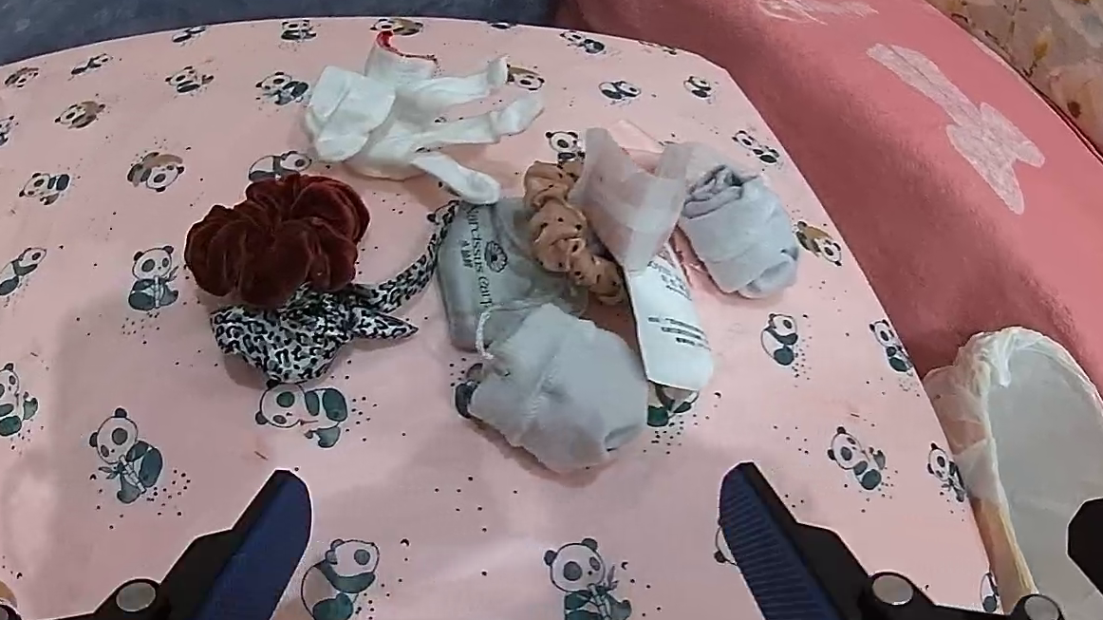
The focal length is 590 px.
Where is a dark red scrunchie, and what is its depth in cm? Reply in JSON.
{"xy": [280, 253], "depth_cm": 19.5}
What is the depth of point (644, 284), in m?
0.224
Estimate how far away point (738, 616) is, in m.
0.187
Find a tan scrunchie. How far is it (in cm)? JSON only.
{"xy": [568, 238], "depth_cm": 22.8}
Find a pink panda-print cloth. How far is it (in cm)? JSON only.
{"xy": [28, 452], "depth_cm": 16.6}
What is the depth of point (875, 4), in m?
0.599
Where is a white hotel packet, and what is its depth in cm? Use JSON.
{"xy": [669, 314], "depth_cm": 22.1}
